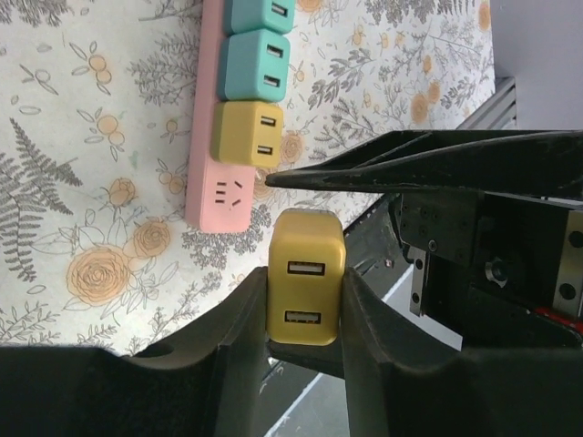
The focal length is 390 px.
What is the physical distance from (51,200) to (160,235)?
7.3cm

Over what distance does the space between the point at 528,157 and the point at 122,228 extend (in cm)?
24.4

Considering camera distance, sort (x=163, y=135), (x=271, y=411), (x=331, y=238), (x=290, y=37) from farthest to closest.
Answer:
1. (x=271, y=411)
2. (x=290, y=37)
3. (x=163, y=135)
4. (x=331, y=238)

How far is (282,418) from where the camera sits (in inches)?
16.00

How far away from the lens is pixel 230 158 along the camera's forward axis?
0.843ft

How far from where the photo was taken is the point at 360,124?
0.420m

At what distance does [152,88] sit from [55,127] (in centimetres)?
6.6

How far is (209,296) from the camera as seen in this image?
0.327m

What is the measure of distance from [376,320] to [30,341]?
0.244 meters

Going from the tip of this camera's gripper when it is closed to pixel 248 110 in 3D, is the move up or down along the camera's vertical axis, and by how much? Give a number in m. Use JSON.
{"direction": "up", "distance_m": 0.087}

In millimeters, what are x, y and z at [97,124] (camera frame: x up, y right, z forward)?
(59, -121, 251)

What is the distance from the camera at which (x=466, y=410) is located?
3.3 centimetres

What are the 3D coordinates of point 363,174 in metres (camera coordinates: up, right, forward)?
(0.018, 0.029, 0.155)

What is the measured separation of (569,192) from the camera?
12.0 centimetres

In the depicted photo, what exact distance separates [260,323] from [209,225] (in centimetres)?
18.7

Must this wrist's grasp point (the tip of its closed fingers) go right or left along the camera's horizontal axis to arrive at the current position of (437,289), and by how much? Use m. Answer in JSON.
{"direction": "right", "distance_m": 0.073}

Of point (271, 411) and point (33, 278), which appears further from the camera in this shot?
point (271, 411)

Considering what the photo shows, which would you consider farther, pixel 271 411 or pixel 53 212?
pixel 271 411

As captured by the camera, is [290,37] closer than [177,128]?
No

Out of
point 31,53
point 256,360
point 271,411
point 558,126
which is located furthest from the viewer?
point 558,126

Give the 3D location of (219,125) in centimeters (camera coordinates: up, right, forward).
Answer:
(6.3, -4.8, 26.6)

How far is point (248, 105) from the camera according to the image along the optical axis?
0.796 ft

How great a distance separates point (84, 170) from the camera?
250mm

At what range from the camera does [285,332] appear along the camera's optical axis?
0.133 meters

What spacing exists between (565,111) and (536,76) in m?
0.079

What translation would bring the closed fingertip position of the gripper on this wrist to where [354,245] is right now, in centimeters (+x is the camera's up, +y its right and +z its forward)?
(-1.0, 6.7, 29.7)

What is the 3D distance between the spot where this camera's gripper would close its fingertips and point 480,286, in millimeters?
84
